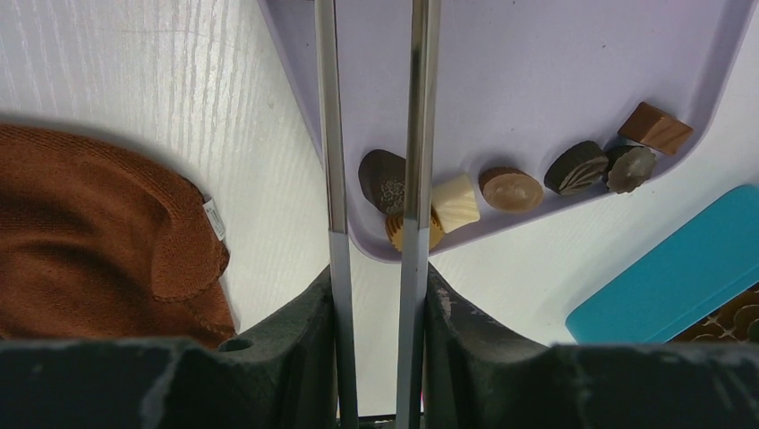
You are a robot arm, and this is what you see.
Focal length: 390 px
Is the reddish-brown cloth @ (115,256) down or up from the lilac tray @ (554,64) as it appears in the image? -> Down.
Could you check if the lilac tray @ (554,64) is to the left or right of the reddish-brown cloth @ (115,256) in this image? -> Right.
